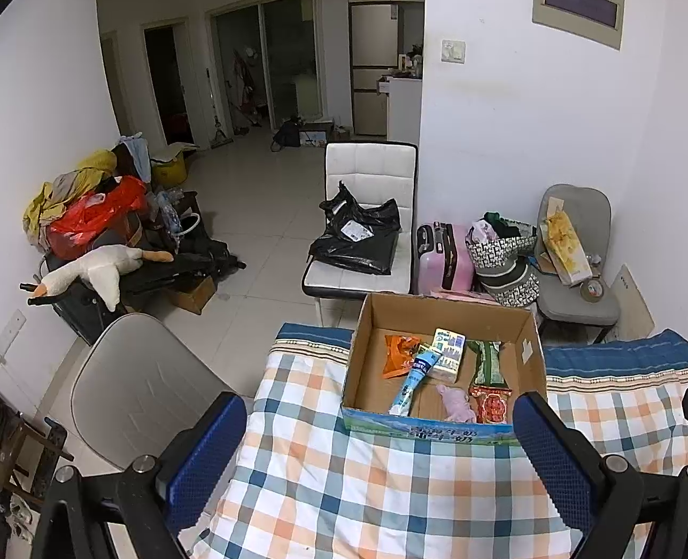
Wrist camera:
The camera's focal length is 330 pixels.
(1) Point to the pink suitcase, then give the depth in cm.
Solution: (442, 255), 126.6 cm
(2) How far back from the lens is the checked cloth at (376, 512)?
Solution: 42.3 cm.
